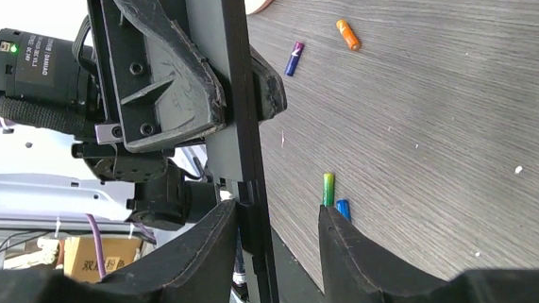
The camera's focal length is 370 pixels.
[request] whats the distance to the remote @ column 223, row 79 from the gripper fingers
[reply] 5.5 cm
